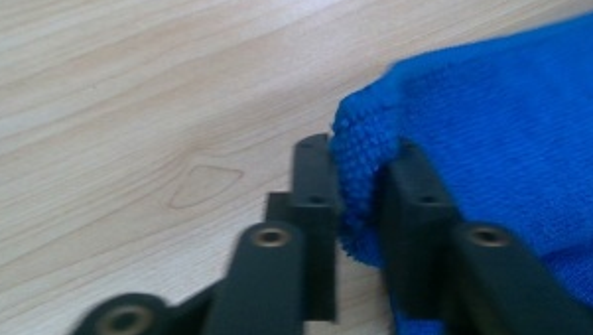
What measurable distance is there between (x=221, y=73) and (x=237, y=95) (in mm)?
15

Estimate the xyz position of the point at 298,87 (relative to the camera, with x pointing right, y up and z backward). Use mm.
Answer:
(1, 37, -196)

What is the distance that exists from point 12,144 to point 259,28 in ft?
0.390

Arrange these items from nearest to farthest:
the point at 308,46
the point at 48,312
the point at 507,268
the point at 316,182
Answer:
the point at 507,268 < the point at 316,182 < the point at 48,312 < the point at 308,46

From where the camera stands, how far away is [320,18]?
215 mm

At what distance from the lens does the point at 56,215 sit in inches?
6.46

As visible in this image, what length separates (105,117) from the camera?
0.604 ft

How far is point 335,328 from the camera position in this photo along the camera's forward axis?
151mm

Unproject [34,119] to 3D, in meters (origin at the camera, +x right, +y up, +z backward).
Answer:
(-0.110, 0.020, -0.182)

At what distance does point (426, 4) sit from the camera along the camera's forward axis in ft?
0.736

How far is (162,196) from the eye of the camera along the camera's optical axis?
0.556ft

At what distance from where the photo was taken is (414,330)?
0.467ft

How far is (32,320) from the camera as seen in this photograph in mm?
148

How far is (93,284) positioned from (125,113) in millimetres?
72

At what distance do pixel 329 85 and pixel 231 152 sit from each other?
2.21 inches

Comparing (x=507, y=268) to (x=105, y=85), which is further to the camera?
(x=105, y=85)

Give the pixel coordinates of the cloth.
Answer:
(582, 136)

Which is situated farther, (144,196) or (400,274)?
(144,196)
